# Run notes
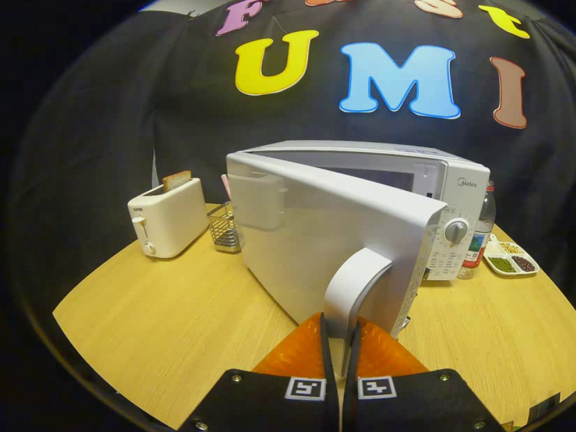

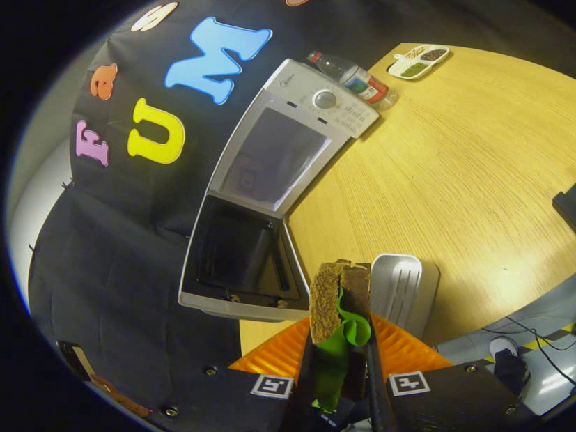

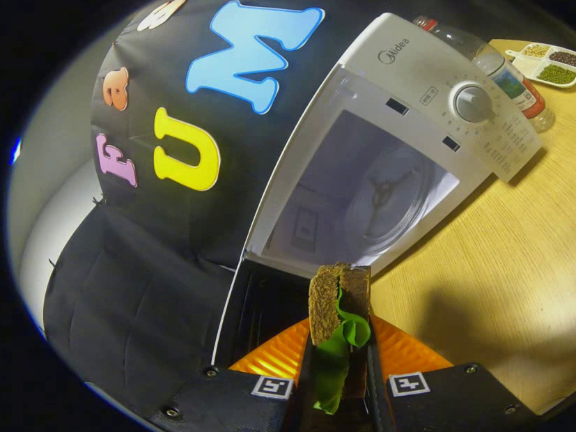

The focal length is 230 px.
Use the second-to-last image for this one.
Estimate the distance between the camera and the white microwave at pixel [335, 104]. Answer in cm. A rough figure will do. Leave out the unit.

36

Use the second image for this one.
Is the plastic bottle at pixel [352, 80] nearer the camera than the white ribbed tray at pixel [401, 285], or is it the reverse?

white ribbed tray

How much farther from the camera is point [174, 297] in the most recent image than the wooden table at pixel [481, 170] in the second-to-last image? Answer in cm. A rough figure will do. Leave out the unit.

68

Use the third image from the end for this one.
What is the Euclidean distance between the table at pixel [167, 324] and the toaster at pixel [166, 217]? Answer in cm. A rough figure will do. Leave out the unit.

26

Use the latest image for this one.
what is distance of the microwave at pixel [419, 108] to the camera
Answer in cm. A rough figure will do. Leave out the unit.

14

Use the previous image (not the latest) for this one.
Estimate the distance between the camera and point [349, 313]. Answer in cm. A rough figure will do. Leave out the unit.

10

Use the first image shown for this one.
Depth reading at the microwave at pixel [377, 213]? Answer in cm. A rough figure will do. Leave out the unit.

12

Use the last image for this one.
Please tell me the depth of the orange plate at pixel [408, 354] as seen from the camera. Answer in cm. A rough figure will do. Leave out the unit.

7

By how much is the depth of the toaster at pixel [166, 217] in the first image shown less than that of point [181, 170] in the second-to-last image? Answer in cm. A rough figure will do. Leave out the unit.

43

